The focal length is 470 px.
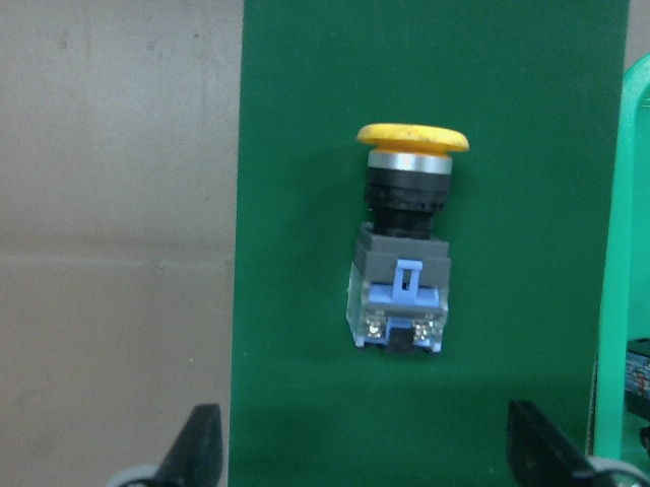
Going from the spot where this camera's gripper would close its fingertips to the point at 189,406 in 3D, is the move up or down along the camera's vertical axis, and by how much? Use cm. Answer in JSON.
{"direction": "down", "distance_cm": 3.2}

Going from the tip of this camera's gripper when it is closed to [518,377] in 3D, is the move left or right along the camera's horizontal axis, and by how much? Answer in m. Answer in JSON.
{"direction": "right", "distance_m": 0.065}

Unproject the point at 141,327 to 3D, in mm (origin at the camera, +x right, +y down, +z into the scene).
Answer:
(-103, 47, 256)

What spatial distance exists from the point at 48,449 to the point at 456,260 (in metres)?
0.24

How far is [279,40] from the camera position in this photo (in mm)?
175

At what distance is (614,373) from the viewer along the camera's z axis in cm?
23.9

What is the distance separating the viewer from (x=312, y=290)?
184mm

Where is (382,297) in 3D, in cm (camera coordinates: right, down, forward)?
(1.8, 2.0, 16.4)

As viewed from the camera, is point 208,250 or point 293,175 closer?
point 293,175

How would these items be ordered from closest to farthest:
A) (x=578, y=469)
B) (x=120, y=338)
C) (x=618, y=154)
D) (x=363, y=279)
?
1. (x=578, y=469)
2. (x=363, y=279)
3. (x=618, y=154)
4. (x=120, y=338)

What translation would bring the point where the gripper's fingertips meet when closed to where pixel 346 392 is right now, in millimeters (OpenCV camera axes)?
(-5, 1, 28)

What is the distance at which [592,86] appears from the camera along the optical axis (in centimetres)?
18.1

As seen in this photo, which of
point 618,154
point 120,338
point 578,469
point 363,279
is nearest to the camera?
point 578,469

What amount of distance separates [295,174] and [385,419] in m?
0.10

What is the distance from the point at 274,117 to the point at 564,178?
0.378 feet

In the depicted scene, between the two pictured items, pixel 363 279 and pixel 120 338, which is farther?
pixel 120 338

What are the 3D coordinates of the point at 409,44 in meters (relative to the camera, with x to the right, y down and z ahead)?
(0.030, -0.074, 0.177)

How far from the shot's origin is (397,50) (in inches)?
6.98

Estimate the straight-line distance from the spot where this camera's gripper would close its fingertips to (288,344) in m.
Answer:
0.04

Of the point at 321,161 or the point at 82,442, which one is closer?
the point at 321,161

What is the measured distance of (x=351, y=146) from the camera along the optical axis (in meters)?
0.18

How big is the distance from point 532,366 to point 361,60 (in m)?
0.14

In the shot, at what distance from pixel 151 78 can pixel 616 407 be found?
0.29 m

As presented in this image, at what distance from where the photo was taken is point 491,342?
0.619 ft

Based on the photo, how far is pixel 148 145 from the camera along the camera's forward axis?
248 mm

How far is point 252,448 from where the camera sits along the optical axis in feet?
0.61
